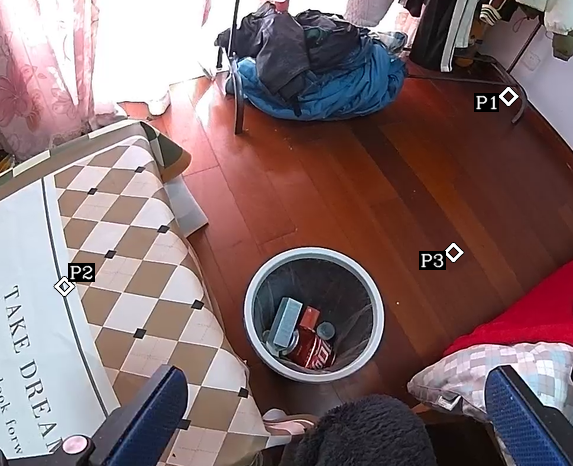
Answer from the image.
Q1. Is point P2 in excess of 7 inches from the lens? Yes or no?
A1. Yes.

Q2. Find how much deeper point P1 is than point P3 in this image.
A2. 22.8 inches.

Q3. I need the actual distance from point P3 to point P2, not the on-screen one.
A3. 41.0 inches.

